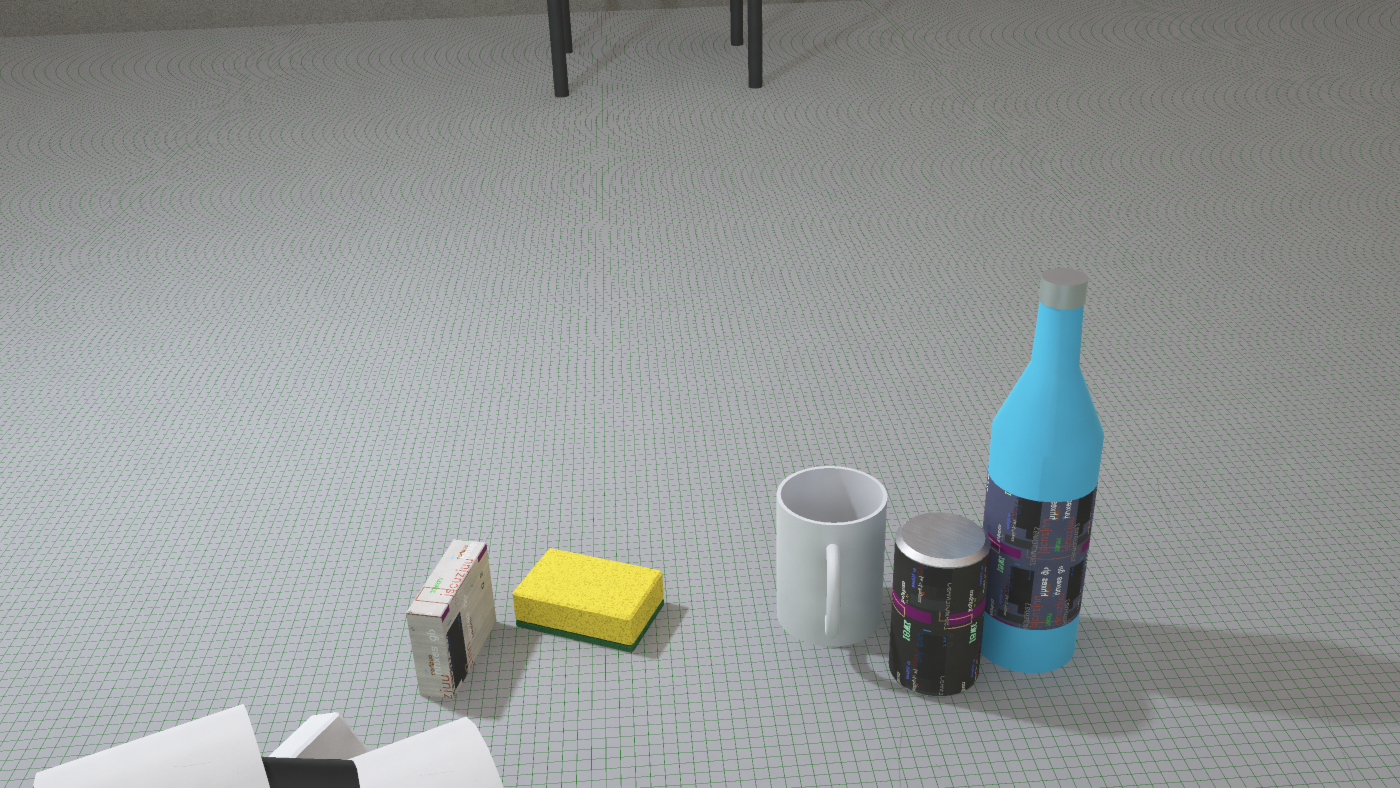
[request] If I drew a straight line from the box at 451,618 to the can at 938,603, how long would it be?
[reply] 347 millimeters.
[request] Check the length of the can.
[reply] 132 millimeters.
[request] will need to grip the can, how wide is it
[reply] 63 millimeters.
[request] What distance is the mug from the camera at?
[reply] 913 millimeters.
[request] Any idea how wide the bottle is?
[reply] 73 millimeters.
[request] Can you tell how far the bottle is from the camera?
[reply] 866 millimeters.
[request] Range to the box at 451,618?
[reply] 915 millimeters.
